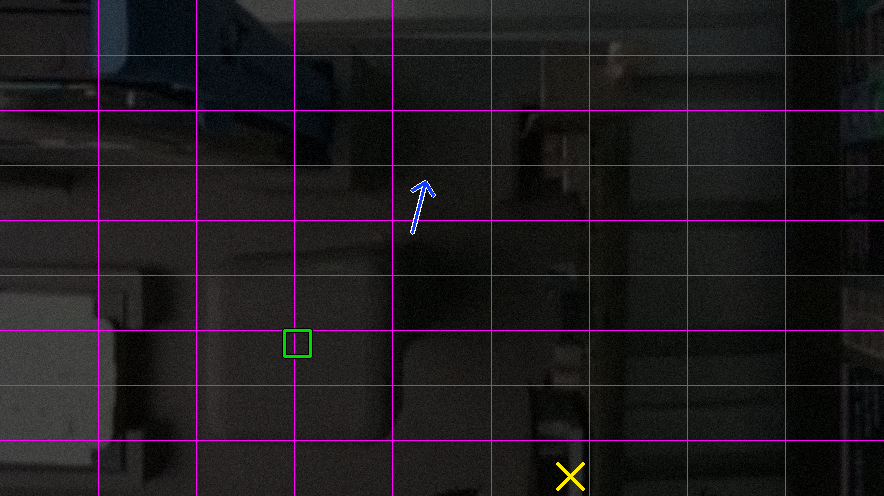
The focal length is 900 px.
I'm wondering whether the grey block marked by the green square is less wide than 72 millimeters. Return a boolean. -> True
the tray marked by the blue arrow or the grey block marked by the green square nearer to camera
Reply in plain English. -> The grey block is closest.
